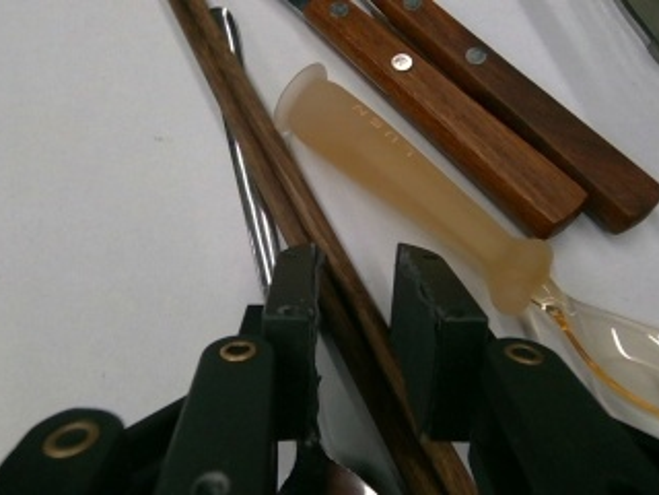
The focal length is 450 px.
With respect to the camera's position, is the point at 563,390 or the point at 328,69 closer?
the point at 563,390

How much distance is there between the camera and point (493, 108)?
0.125 metres

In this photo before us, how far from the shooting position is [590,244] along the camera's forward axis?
12.0 cm

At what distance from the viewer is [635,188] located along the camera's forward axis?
0.114 m

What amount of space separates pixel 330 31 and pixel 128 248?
85 millimetres

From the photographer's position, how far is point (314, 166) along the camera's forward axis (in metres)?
0.124

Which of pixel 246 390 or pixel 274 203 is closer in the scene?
pixel 246 390

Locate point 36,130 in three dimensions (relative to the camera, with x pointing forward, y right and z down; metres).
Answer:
(0.125, -0.085, -0.034)

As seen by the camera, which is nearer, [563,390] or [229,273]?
[563,390]

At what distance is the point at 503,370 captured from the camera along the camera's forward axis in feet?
0.210

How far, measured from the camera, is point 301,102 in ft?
0.386

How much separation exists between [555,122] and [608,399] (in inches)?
2.73

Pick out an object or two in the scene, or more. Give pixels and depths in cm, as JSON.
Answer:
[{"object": "slim metal handle", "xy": [248, 194], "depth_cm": 12.1}, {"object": "brown wooden chopsticks", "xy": [287, 194], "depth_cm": 12.0}, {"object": "translucent amber spoon", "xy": [410, 180], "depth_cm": 11.2}]

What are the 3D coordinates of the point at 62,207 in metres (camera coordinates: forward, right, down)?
(0.118, -0.072, -0.011)

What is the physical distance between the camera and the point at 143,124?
12.7 cm

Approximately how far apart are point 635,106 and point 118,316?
0.516ft

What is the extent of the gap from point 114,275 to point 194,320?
2.5 cm

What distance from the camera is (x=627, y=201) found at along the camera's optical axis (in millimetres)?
113
